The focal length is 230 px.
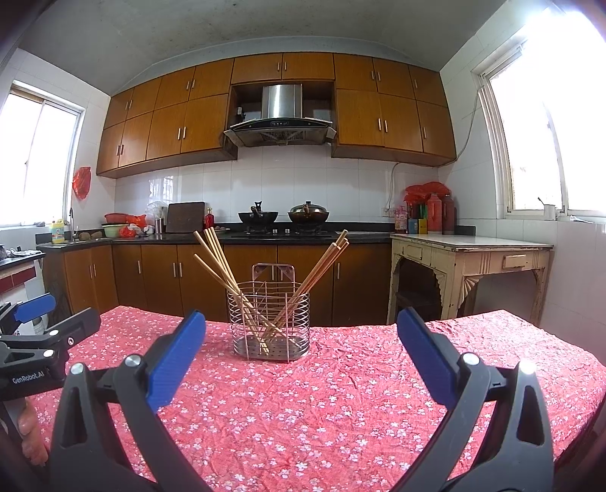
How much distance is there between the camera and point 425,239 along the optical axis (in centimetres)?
97.5

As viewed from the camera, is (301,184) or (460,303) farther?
(301,184)

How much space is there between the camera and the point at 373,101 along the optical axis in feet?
5.23

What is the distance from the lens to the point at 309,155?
2.01 m

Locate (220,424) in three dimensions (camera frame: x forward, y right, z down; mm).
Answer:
(217, -104, 225)

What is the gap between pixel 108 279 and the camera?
147.7cm

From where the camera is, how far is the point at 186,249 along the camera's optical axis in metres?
1.53

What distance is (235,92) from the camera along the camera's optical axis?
1.71 metres

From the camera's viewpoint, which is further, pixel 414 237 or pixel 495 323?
pixel 414 237

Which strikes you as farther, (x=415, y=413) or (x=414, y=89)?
(x=414, y=89)

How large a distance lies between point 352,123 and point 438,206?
952 mm

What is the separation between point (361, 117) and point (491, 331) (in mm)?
1725

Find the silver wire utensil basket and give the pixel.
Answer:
(268,327)

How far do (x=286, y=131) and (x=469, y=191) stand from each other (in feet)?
5.16

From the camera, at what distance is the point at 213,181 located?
2044 mm

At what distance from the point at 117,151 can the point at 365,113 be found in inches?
93.12

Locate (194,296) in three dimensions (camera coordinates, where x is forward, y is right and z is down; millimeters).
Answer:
(1567, -797, 366)

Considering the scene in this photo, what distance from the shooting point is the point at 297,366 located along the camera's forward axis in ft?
1.22
